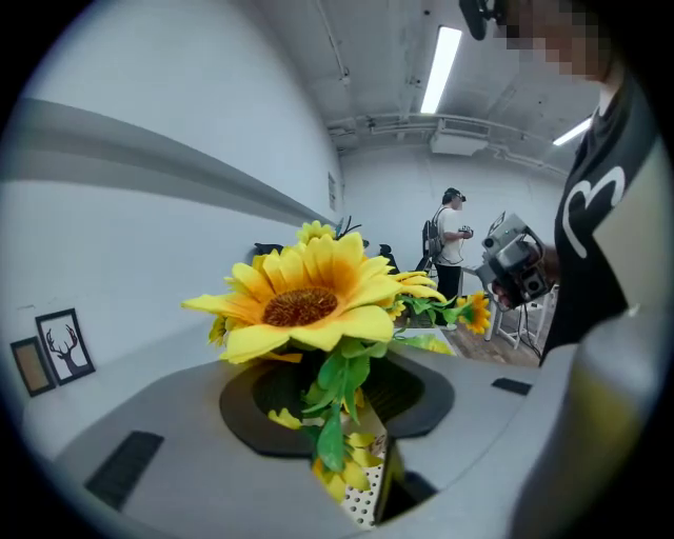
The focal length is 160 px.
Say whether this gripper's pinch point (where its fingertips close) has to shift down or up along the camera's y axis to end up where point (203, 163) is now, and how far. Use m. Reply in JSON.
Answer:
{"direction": "up", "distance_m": 0.512}

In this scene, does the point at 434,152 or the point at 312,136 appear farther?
the point at 434,152

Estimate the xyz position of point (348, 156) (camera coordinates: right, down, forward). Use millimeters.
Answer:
(225, -2090, 2626)

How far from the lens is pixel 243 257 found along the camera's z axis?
874 mm

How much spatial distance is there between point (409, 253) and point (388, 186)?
123.4 centimetres

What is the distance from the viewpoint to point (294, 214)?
1450 millimetres

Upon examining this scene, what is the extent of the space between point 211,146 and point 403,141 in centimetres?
312.8

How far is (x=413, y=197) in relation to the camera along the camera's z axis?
2489mm

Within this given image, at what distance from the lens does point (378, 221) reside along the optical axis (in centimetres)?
268.8

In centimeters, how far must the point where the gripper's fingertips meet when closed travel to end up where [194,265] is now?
79.1

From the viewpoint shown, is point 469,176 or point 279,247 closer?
point 279,247

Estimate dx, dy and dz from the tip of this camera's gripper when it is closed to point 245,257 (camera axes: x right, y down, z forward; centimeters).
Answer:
(-55.5, -11.5, 78.1)

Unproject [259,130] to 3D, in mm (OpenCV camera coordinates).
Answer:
(-457, -825, 720)

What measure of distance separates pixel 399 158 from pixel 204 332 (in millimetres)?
3407

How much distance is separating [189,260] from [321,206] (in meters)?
1.498

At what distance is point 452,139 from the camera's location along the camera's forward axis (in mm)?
1750

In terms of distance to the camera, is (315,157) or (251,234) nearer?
(251,234)

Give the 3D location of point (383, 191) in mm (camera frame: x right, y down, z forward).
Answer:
(845, -1354, 2592)

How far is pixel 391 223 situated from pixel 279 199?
2077mm

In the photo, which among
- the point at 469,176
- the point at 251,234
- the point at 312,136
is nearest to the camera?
the point at 251,234

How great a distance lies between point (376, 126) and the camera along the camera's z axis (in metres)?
1.973

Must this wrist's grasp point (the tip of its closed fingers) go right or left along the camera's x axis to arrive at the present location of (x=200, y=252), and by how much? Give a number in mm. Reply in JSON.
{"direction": "left", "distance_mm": 632}

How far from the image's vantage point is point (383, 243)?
8.915 ft

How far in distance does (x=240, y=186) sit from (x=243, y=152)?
8.52 inches

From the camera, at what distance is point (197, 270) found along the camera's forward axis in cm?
58.8

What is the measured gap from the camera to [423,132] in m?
1.986

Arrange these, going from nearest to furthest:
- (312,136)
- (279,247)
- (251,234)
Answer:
(251,234) → (279,247) → (312,136)
